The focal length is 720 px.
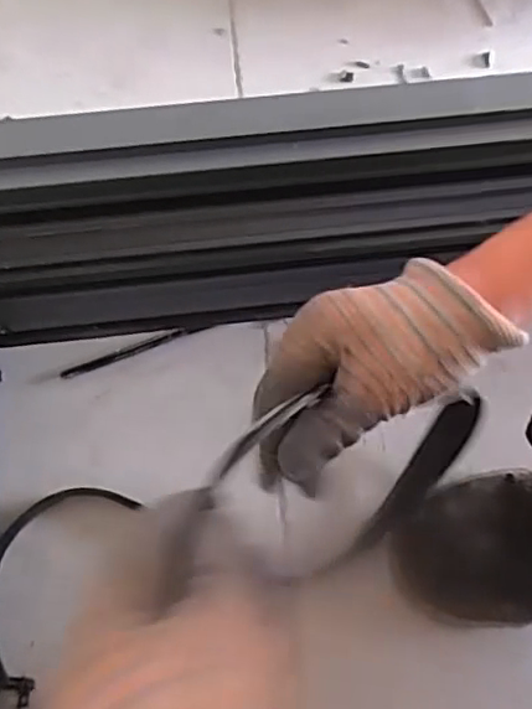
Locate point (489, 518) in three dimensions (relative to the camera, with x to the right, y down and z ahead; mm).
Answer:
(146, 109, 505)

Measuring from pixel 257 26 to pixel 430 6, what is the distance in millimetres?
176

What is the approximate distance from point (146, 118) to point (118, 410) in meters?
0.250

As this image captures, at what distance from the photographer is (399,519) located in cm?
50.8

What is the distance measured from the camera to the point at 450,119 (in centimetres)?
39.0

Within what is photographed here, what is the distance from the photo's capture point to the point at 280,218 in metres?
0.434

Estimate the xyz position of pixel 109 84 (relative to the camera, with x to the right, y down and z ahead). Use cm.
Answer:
(-15.1, -26.0, 67.0)

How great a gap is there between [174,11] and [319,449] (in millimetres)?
544

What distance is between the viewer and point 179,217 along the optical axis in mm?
419

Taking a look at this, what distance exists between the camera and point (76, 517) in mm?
506

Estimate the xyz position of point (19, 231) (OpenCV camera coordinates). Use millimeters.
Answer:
(-143, -72, 400)

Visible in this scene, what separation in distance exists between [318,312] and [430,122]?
0.132 meters

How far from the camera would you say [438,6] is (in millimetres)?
739

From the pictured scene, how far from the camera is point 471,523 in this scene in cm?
50.3

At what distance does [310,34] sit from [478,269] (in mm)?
471

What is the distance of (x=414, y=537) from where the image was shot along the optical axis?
1.636ft

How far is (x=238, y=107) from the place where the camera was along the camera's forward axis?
14.82 inches

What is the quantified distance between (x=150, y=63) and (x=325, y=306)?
0.448 metres
